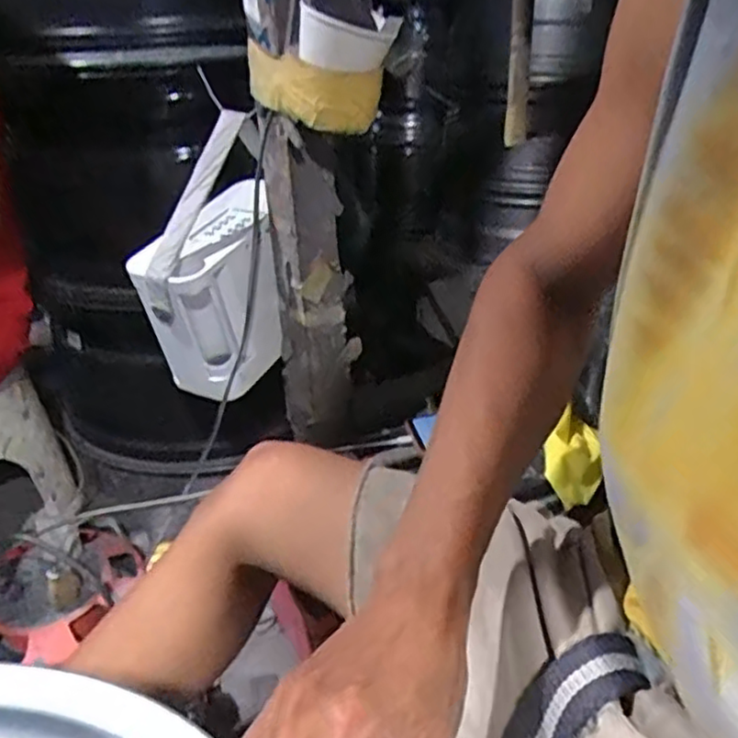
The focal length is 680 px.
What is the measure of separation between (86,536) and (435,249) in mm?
856

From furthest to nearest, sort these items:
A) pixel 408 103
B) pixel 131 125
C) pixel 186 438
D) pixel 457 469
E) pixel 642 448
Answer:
pixel 408 103 > pixel 186 438 > pixel 131 125 > pixel 457 469 > pixel 642 448

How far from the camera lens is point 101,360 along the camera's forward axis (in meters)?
1.004

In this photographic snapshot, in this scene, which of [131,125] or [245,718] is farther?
[131,125]

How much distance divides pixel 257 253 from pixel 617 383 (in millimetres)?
458

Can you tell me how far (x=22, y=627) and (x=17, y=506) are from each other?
35.2 centimetres

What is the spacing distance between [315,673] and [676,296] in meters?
0.226

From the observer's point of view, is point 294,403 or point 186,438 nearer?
point 294,403

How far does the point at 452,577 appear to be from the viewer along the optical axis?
13.53 inches

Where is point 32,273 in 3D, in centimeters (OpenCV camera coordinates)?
(-41.6, -11.8, 84.6)

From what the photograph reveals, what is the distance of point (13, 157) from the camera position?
721 mm

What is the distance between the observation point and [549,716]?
349 millimetres

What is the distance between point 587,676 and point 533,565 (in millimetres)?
112

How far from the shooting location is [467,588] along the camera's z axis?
0.346m

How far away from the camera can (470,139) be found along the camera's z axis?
1.298m

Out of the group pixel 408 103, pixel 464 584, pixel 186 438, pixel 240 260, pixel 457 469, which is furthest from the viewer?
pixel 408 103

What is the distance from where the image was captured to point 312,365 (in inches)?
29.24

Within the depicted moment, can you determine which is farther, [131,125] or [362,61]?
[131,125]

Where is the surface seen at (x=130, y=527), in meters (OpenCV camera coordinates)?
(-0.325, 0.216, 0.932)

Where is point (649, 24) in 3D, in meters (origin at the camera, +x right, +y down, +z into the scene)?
(0.121, -0.149, 0.296)

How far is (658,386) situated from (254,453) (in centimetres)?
38.1

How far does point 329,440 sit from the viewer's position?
81.4 cm

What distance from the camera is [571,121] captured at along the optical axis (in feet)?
4.058
